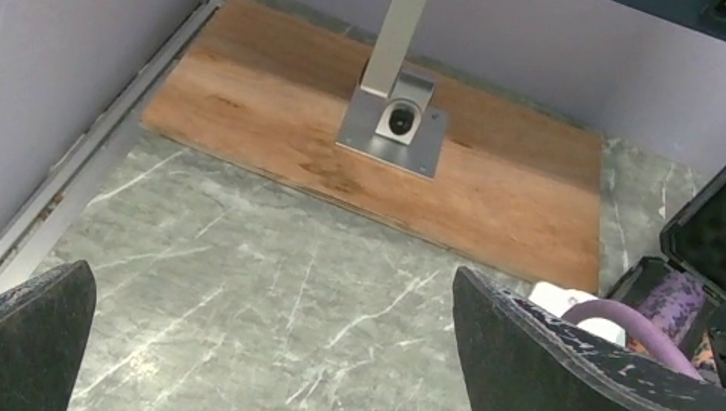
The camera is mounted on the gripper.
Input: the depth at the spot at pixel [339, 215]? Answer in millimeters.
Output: 574 mm
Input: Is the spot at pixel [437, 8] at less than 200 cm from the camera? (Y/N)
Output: Y
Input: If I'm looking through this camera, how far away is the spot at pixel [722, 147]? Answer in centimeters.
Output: 74.0 cm
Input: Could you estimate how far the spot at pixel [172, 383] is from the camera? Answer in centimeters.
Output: 44.1 cm
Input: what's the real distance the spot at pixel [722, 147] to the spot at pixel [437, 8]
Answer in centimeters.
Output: 34.7 cm
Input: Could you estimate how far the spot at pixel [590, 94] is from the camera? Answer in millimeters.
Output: 738 mm
